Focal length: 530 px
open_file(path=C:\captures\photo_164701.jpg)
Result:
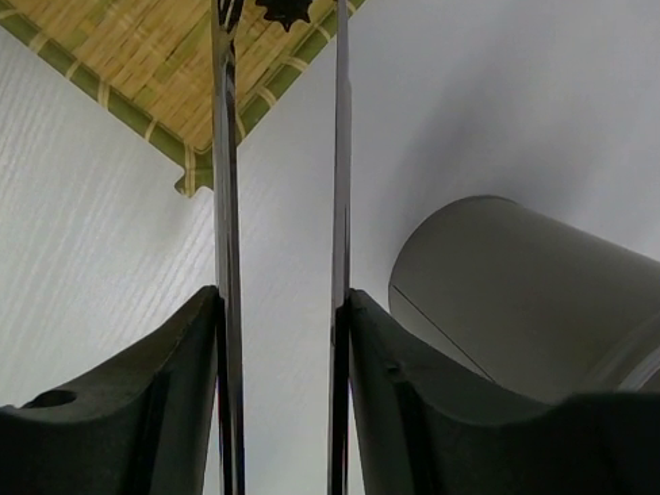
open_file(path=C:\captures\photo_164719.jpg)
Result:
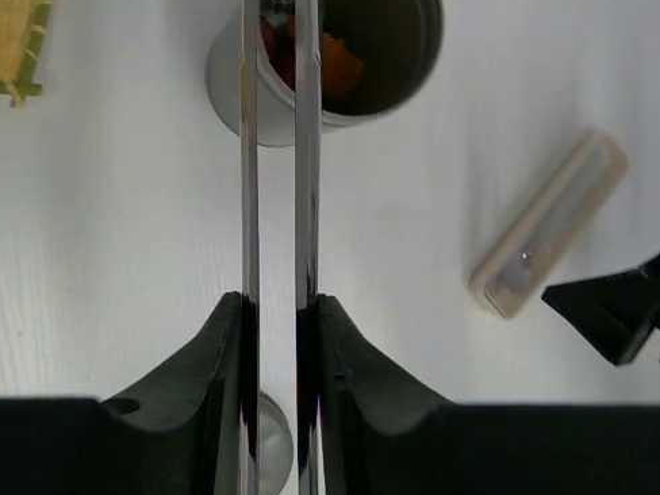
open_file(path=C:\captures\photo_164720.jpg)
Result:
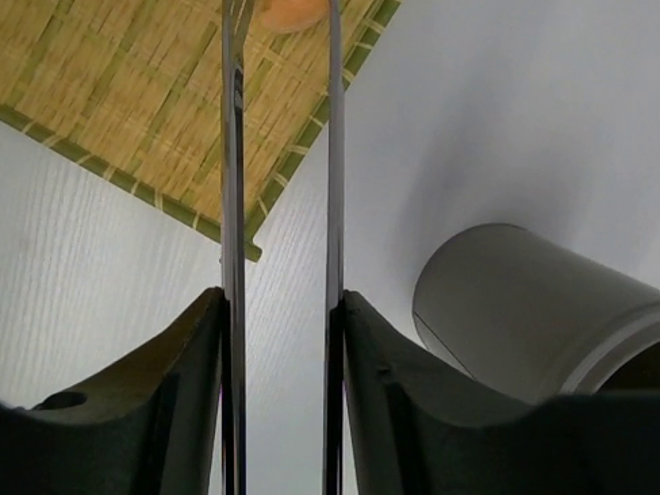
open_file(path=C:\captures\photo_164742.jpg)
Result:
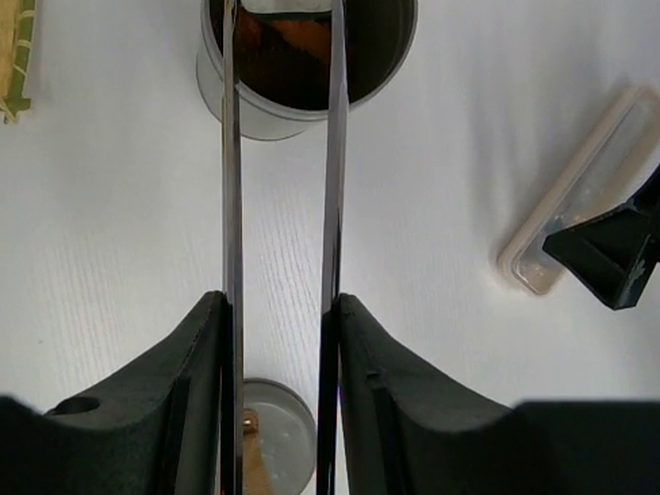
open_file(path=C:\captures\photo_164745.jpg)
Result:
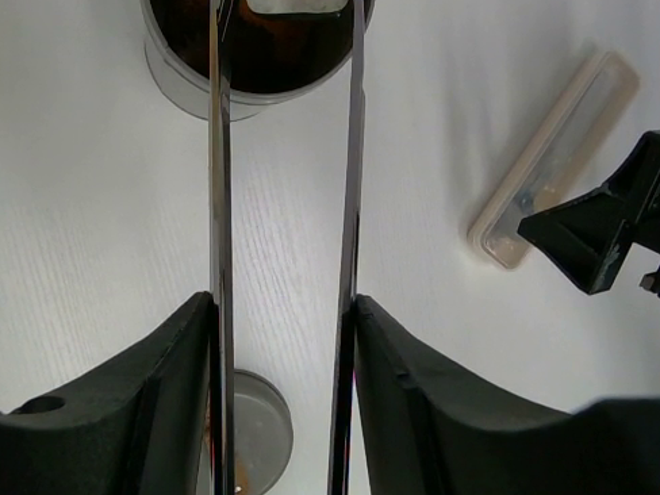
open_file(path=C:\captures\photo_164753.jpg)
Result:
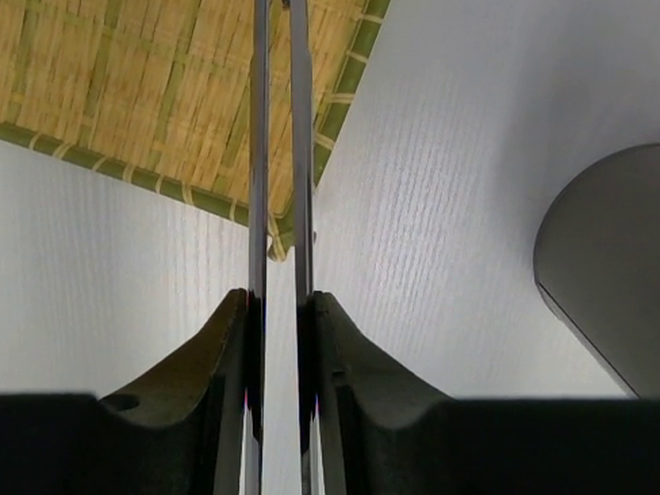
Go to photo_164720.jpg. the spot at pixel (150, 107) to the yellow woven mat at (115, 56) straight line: 3.1 cm
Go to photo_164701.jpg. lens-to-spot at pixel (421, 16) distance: 25.5 cm
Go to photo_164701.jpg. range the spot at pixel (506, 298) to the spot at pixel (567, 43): 15.3 cm
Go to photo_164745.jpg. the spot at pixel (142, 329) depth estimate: 37.9 cm
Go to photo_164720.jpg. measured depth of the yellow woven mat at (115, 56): 26.8 cm
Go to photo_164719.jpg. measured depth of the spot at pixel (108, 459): 3.9 cm
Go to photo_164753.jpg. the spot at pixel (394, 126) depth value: 24.6 cm
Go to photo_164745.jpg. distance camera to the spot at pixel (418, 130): 42.1 cm
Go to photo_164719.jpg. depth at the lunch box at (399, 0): 29.6 cm
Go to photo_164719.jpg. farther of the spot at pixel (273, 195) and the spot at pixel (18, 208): the spot at pixel (273, 195)
